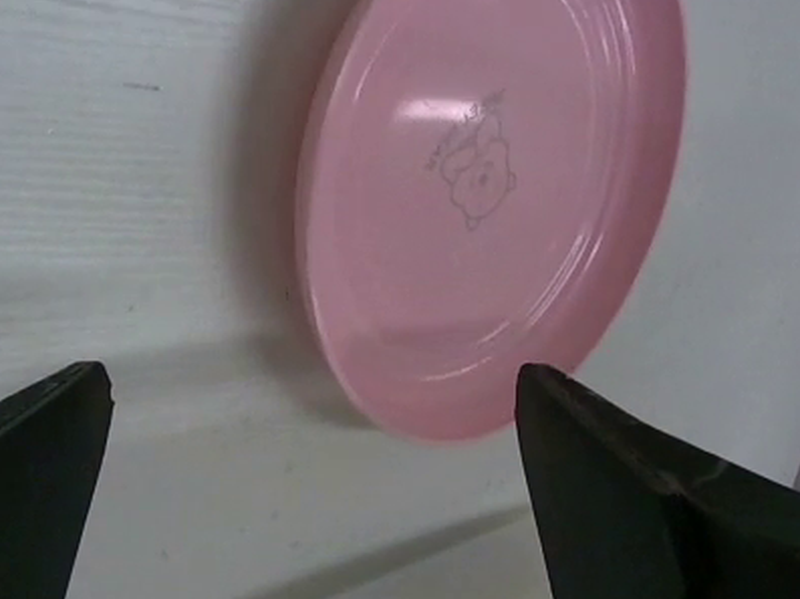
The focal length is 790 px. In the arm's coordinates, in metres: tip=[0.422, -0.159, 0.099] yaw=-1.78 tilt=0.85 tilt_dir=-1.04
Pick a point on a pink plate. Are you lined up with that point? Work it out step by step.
Pink plate: pixel (500, 154)
Where the gripper would land if lowered vertically: (126, 272)
Offset right in the image ≈ 0.147 m
Offset up in the image ≈ 0.015 m
Image right, in the arm's axes = (cos(yaw), sin(yaw)) = (cos(-1.78), sin(-1.78)) = (-0.208, -0.978)
Image up, in the arm's axes = (-sin(yaw), cos(yaw)) = (0.978, -0.208)
Move = offset right · image right + offset up · image up = 0.147 · (-0.208, -0.978) + 0.015 · (0.978, -0.208) = (-0.016, -0.147) m
New position = tip + move = (0.422, -0.159) + (-0.016, -0.147) = (0.406, -0.306) m
Length of the move = √((-0.016)² + (-0.147)²) = 0.148 m
Lined up (within 0.02 m)? 0.148 ≥ 0.02, so no
